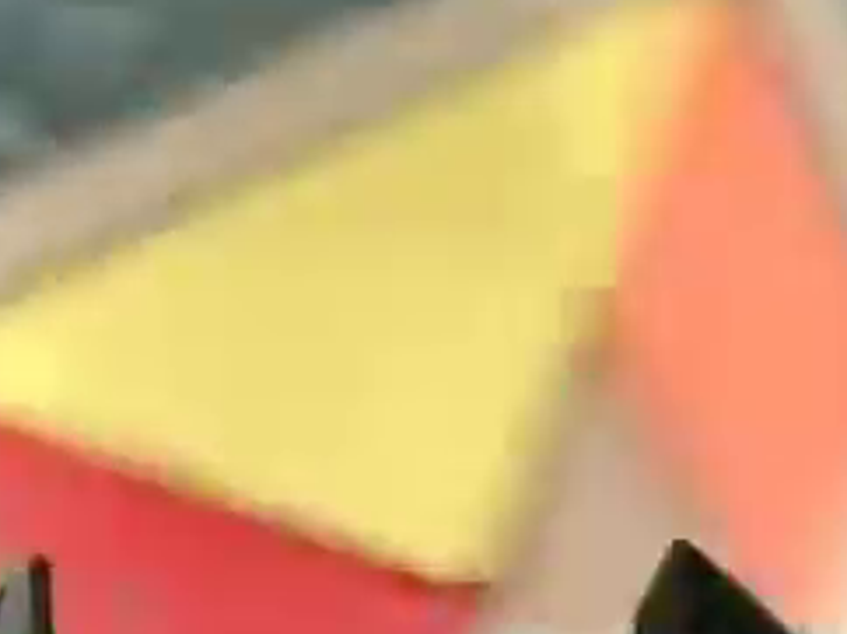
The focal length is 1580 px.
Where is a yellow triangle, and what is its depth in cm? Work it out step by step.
Position in the image: (330, 355)
Endpoints: (287, 168), (481, 580)
Apparent span = sqrt((481 - 287)^2 + (580 - 168)^2) = 455 px
Real span: about 4.9 cm
Distance = focal length * real span / apparent span = 1580 * 4.9 / 455 = 17.0 cm
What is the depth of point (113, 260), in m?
0.168
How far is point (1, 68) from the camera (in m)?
0.171
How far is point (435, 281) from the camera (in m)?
0.165
